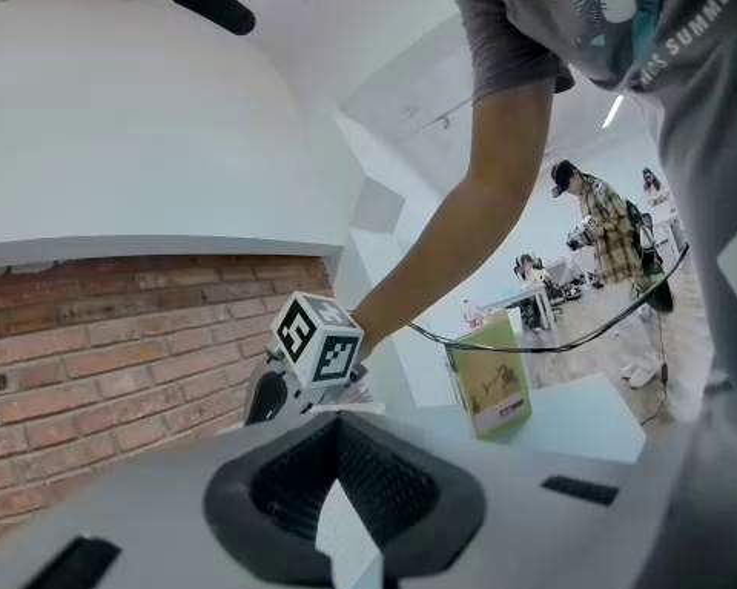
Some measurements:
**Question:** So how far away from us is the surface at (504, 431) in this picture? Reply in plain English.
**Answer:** It's about 43.6cm away.

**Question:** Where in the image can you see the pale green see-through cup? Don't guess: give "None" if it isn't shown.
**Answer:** None

